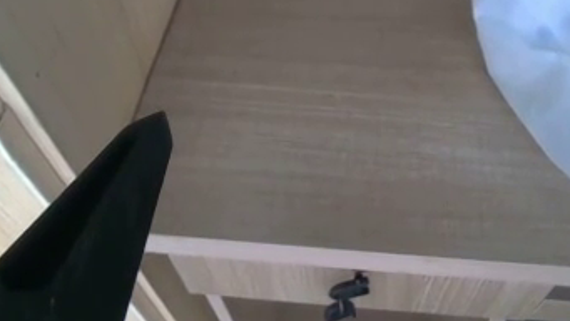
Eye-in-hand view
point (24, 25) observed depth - 287mm
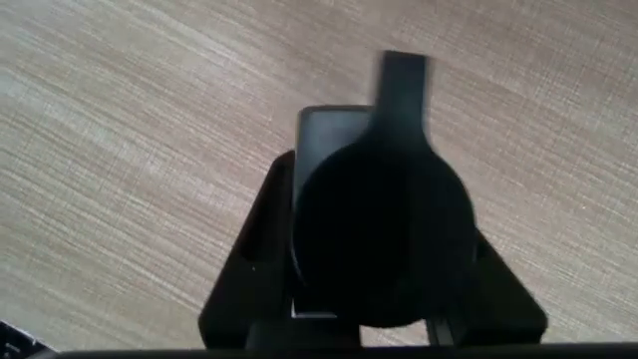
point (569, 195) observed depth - 183mm
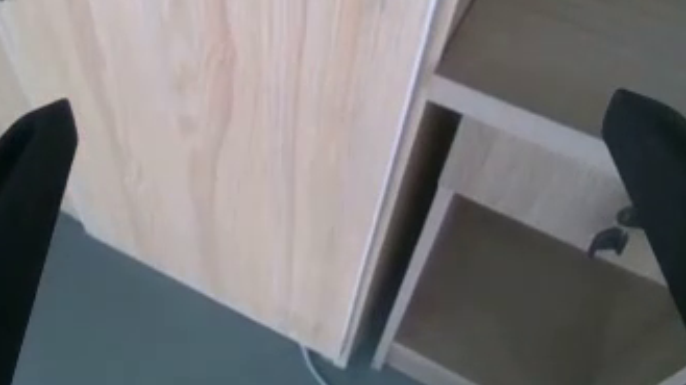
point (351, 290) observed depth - 805mm
